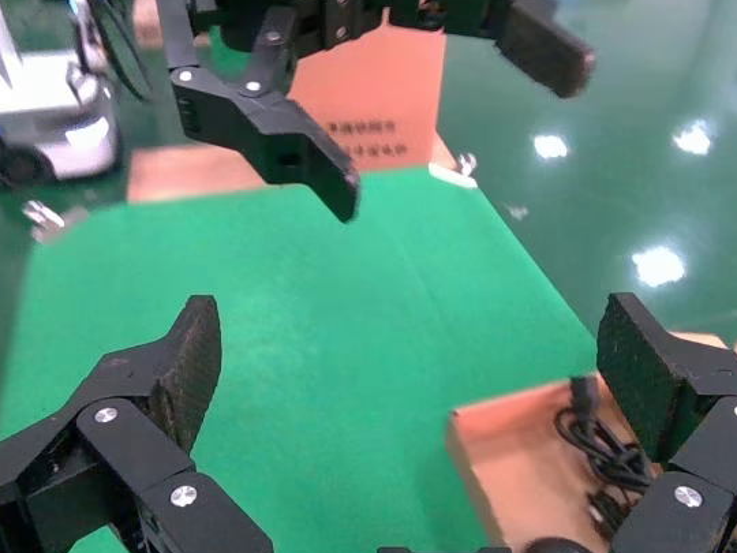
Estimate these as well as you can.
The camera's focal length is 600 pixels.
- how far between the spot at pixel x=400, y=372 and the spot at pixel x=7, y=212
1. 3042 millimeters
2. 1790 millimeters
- 2
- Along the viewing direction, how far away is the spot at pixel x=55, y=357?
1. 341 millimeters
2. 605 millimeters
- 2
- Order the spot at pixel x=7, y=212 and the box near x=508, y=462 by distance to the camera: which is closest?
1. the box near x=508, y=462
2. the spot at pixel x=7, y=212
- 1
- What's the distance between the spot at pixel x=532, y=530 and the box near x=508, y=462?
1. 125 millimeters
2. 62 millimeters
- 2
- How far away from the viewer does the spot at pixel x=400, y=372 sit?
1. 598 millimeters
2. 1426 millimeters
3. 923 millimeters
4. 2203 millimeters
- 1
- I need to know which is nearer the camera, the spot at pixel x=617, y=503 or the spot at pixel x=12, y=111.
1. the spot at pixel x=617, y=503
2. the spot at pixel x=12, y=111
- 1
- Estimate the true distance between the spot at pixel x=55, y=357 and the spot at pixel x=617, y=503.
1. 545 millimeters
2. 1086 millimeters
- 1
